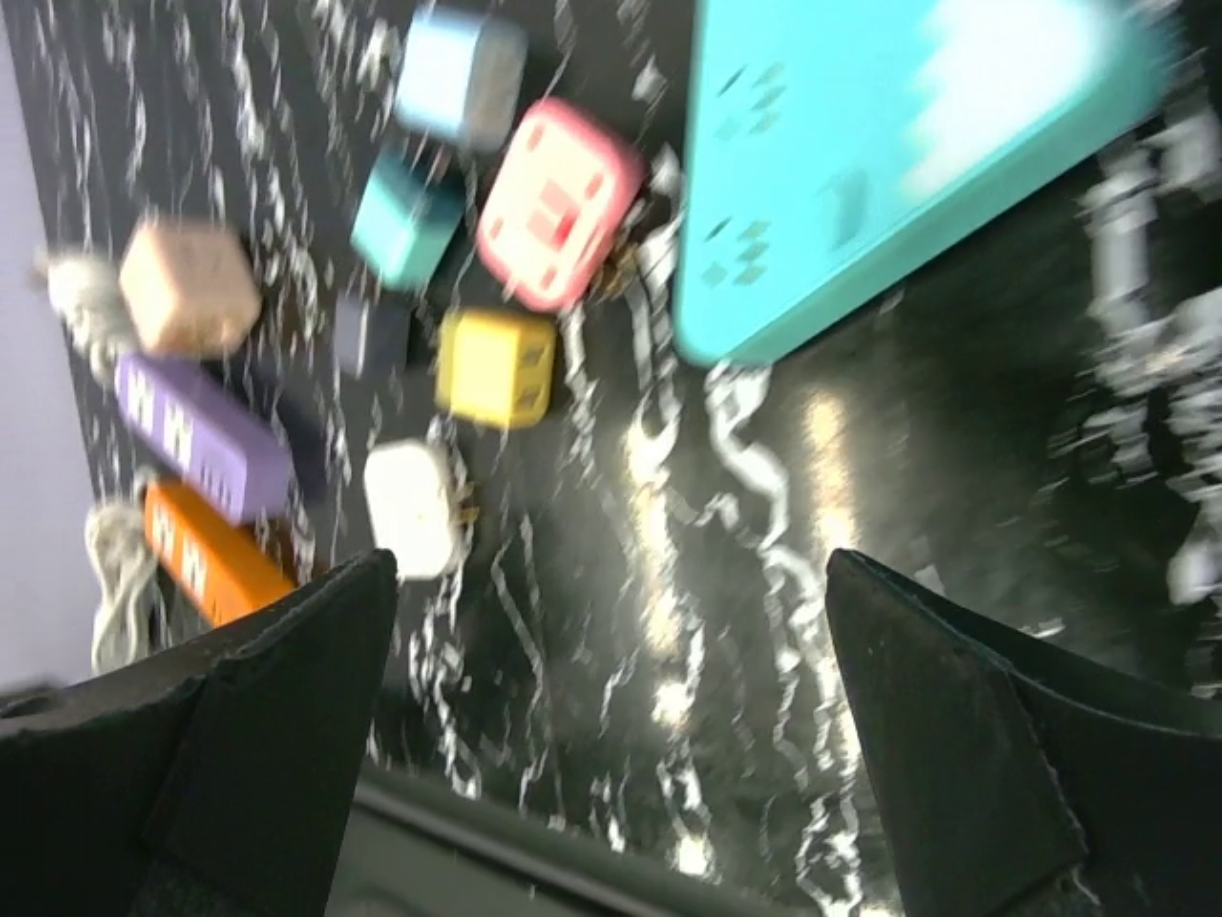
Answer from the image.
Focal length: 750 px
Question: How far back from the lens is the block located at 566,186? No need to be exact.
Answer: about 28 cm

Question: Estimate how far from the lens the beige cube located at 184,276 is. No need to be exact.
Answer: about 43 cm

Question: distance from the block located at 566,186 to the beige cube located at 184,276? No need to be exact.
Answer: about 28 cm

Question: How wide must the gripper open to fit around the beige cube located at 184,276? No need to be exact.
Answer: about 8 cm

